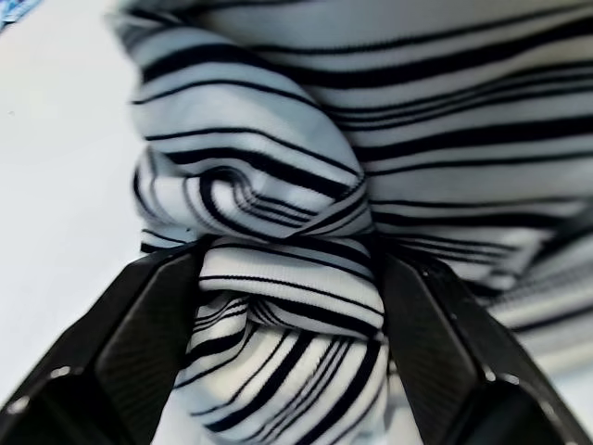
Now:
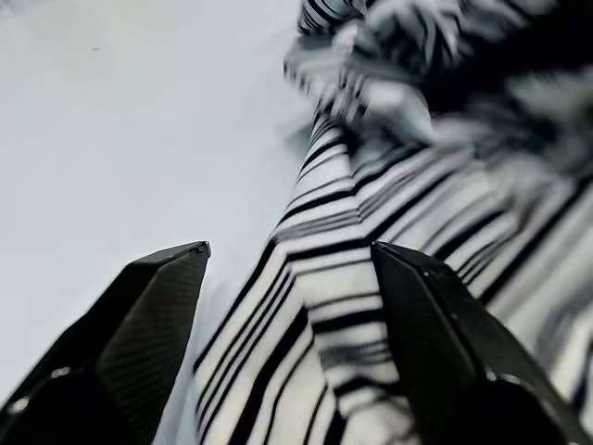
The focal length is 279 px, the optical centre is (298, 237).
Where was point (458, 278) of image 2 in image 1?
on the gripper
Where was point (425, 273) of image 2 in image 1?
on the gripper
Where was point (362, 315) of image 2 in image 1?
moved
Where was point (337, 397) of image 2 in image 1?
moved
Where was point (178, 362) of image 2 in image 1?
on the gripper
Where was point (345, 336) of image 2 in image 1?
moved
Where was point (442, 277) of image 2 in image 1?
on the gripper
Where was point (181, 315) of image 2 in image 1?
on the gripper
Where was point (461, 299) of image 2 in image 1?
on the gripper
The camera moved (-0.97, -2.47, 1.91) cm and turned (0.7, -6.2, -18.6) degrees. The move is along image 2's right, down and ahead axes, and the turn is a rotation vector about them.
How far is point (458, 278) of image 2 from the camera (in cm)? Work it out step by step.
Same point in image 1: it moves with the camera, so can't triangulate
Estimated depth ≈ 6.7 cm
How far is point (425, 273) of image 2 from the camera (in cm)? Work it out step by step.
Same point in image 1: it moves with the camera, so can't triangulate
Estimated depth ≈ 6.7 cm
